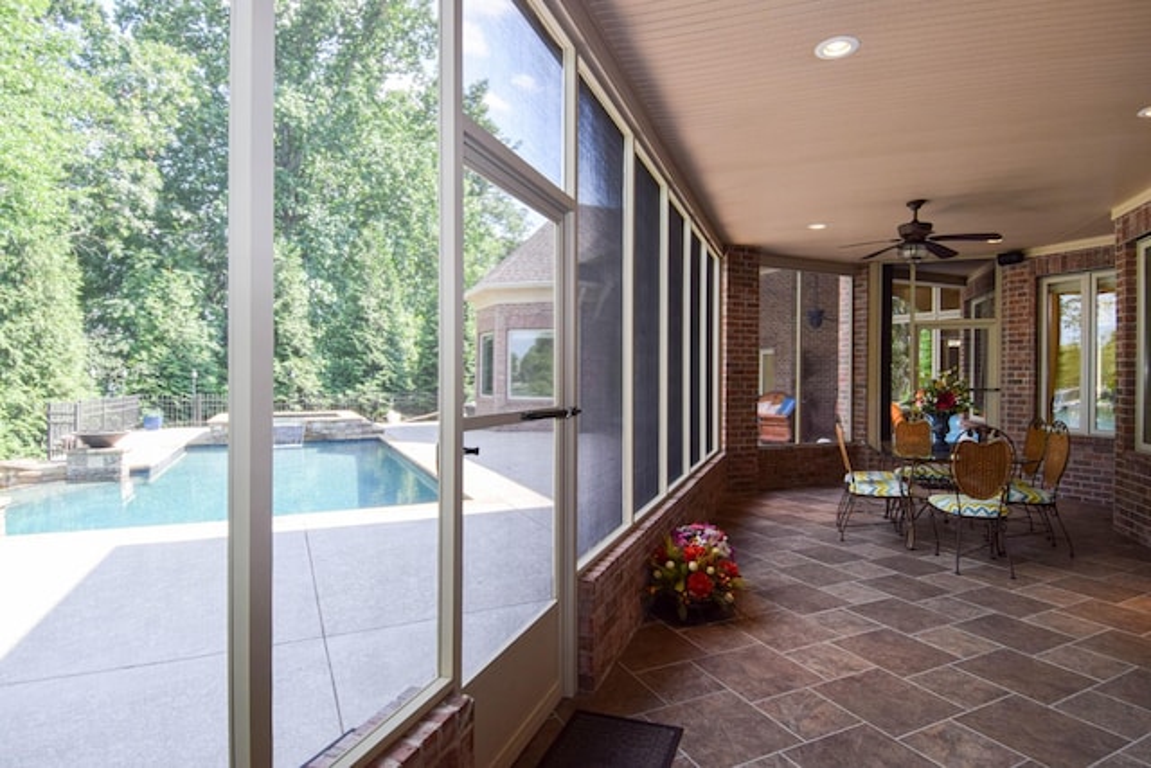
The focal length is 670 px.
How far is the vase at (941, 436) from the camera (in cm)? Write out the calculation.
Edges: (942, 413), (939, 455)
True size ~ 34.2 cm
Apparent size = sqrt((942 - 939)**2 + (455 - 413)**2) = 42 px
Depth = focal length * true size / apparent size = 670 * 34.2 / 42 = 545.6 cm
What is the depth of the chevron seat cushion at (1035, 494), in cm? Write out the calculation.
Edges: (1008, 491), (1056, 496)
True size ~ 33.7 cm
Apparent size = sqrt((1056 - 1008)**2 + (496 - 491)**2) = 48 px
Depth = focal length * true size / apparent size = 670 * 33.7 / 48 = 470.4 cm
